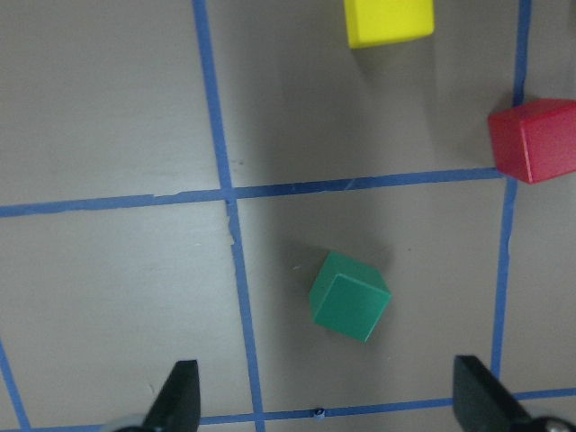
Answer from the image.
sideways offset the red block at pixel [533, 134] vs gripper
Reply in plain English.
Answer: With respect to the gripper tips, the lateral displacement of the red block at pixel [533, 134] is 0.159 meters to the right.
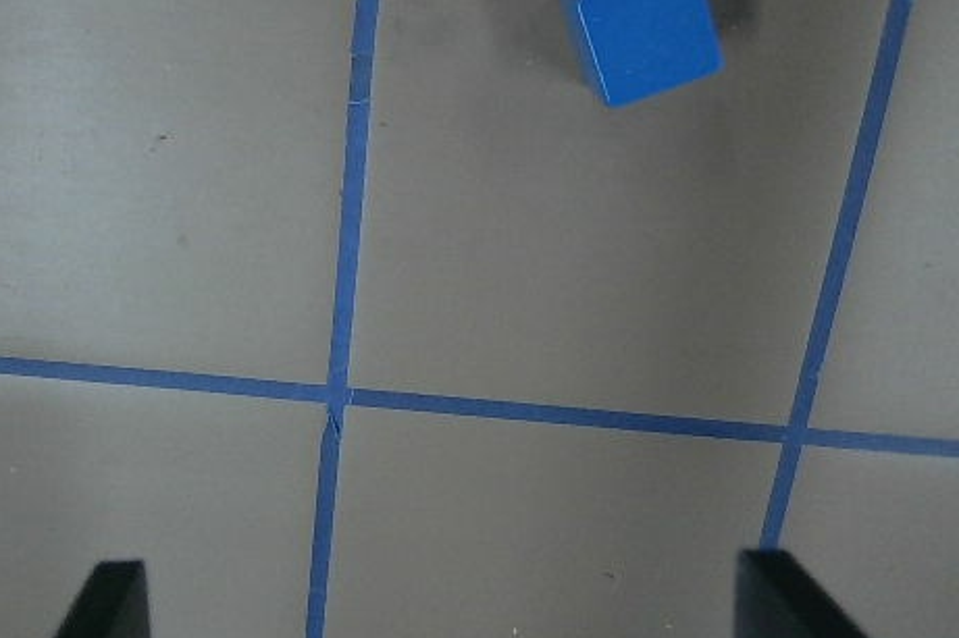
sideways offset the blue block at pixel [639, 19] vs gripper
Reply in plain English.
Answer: With respect to the gripper tips, the lateral displacement of the blue block at pixel [639, 19] is 0.099 meters to the right.
